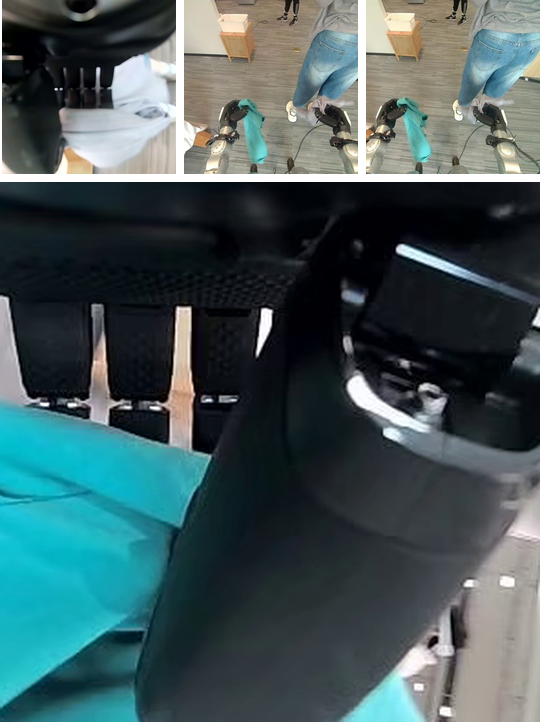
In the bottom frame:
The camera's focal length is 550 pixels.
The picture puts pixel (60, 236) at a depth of 0.06 m.
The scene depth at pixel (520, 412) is 0.07 m.
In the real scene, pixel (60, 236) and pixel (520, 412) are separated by 0.06 m, point to point.
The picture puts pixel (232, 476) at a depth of 0.07 m.
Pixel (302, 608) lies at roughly 0.07 m from the camera.
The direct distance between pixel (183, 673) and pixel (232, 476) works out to 0.04 m.
